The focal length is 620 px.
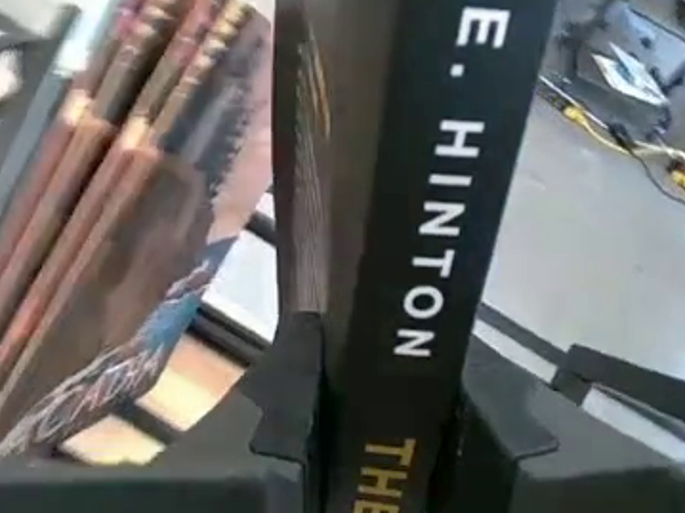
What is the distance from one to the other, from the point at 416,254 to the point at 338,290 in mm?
15

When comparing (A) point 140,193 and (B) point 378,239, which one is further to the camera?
(A) point 140,193

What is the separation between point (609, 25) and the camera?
3.667 m

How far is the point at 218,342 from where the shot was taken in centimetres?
45.3

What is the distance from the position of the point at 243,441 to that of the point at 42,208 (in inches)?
6.73

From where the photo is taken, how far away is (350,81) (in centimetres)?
7.4

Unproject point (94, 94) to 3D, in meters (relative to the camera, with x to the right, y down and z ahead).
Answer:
(-0.081, -0.053, 0.196)

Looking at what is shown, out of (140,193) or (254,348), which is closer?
(140,193)

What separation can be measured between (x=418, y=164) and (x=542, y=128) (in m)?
3.005

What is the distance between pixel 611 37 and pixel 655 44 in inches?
10.99

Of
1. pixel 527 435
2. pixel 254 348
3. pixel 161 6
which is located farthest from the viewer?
pixel 254 348

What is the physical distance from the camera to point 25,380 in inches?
8.67

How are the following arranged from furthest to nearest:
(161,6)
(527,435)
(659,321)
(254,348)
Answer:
(659,321) > (254,348) > (161,6) > (527,435)

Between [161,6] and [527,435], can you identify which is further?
[161,6]

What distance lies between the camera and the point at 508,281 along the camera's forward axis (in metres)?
2.071

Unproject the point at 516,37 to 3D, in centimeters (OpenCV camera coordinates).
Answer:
(1.6, -2.0, 5.6)

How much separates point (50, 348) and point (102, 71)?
10.1cm

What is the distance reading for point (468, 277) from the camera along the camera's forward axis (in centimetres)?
6.9

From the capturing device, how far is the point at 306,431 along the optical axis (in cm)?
6.4

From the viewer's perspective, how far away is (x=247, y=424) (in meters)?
0.065

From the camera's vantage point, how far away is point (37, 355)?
0.218 meters

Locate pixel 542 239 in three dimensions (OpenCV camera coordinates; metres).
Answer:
(0.735, -0.065, 2.308)

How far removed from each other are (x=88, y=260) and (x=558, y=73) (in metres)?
3.455
